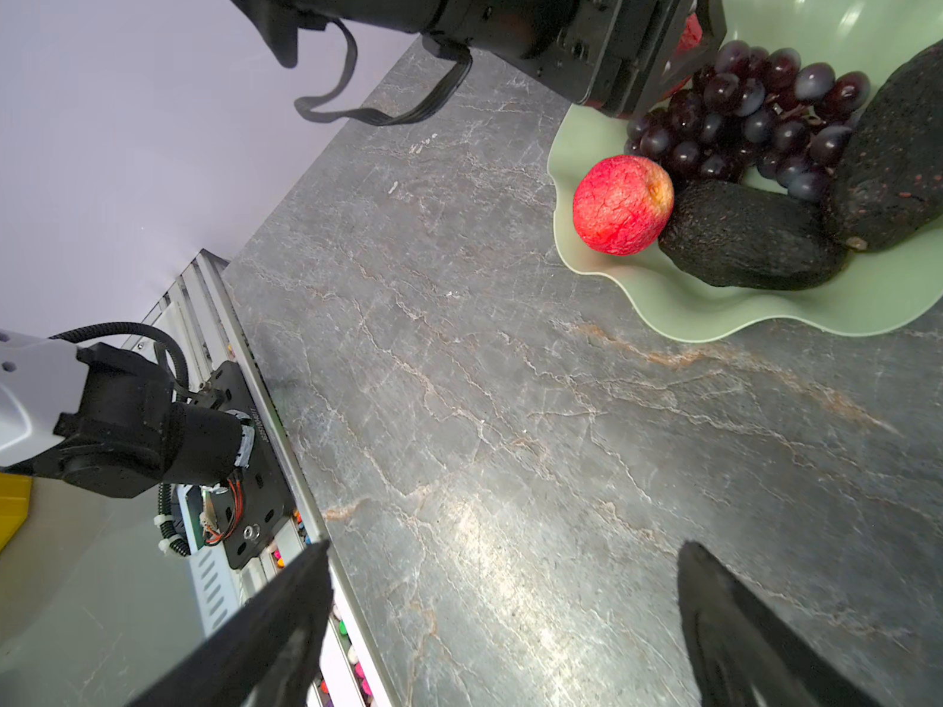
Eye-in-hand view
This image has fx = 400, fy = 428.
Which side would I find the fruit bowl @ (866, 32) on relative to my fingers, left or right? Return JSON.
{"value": "right"}
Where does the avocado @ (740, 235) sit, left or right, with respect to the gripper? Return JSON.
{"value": "right"}
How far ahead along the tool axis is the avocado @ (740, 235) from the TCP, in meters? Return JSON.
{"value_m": 0.147}
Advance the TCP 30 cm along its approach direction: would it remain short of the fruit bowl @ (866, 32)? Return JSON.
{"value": false}
